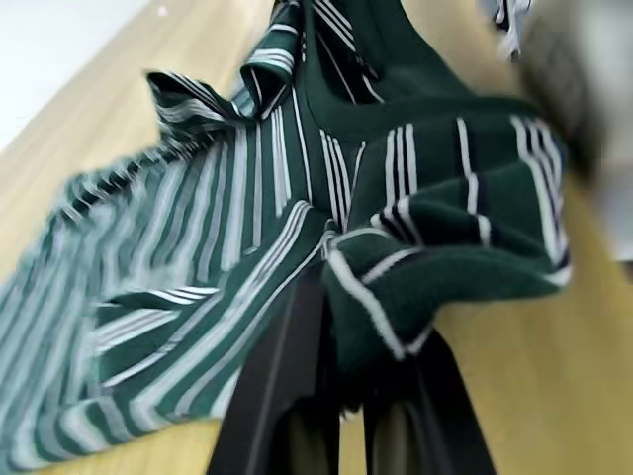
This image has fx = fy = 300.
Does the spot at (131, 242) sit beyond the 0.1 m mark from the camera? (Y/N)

Y

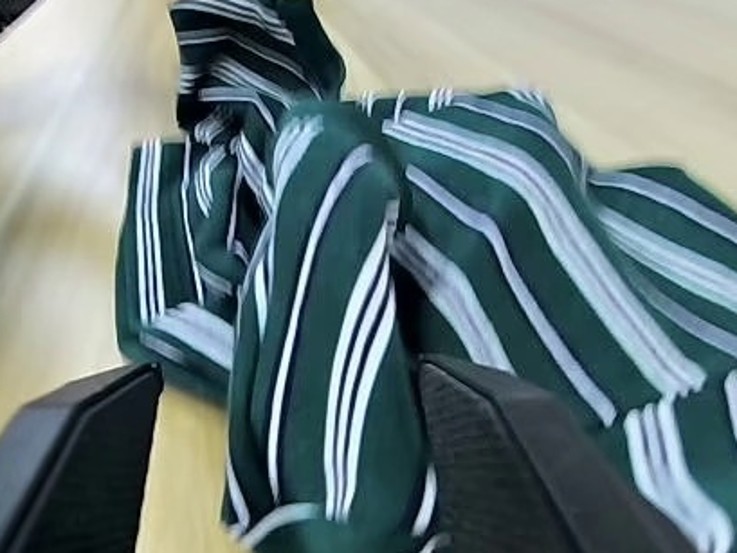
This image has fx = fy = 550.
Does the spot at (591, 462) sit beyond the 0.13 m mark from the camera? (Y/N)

N

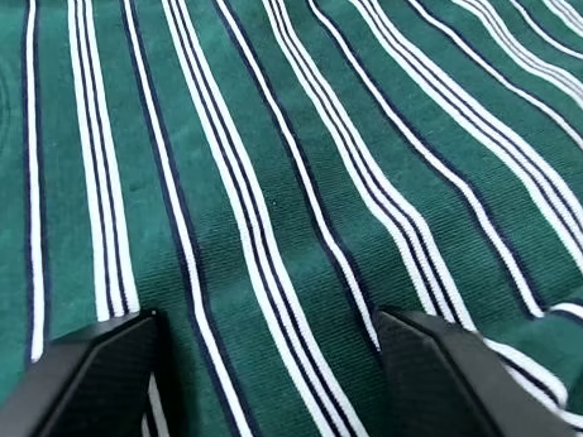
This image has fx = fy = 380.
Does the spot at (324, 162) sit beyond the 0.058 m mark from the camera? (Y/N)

Y

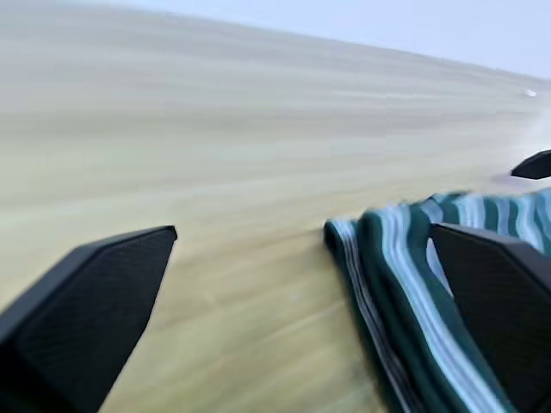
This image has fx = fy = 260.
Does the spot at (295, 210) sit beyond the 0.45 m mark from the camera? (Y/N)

N

